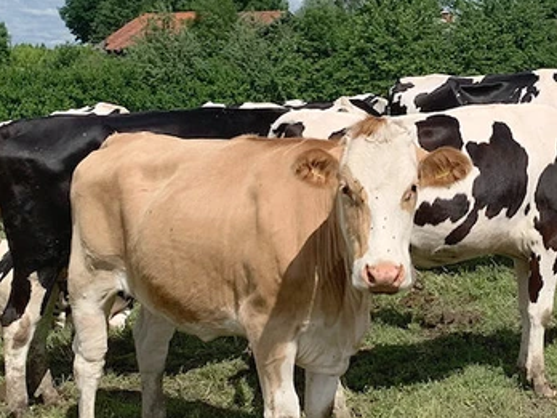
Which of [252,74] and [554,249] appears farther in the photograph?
[252,74]

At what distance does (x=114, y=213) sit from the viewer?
6.47m

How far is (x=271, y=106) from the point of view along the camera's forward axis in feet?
35.5

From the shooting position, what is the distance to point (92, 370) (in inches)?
262

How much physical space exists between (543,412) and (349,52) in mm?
24574

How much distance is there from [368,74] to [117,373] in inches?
890

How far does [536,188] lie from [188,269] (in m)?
3.39

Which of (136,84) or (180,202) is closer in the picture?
(180,202)

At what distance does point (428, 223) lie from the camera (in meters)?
7.77

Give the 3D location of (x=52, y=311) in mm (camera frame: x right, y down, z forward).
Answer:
(-1872, 849, 8645)

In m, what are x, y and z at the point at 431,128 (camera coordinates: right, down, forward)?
(1.33, -0.70, 8.29)

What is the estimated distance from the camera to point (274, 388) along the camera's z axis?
5.45 meters

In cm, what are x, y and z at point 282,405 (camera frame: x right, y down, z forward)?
(4, 107, 543)

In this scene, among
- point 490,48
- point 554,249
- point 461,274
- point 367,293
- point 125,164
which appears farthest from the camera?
point 490,48

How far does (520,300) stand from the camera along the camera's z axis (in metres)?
7.94

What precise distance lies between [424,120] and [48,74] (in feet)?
81.1

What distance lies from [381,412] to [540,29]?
29.2 metres

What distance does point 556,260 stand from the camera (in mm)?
7858

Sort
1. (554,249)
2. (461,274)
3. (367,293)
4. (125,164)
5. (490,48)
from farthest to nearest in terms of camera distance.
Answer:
1. (490,48)
2. (461,274)
3. (554,249)
4. (125,164)
5. (367,293)

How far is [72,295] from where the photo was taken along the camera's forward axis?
6.76 metres

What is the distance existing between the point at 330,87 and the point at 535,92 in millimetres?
16599

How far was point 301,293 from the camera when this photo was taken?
540 cm

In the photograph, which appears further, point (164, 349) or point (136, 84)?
point (136, 84)
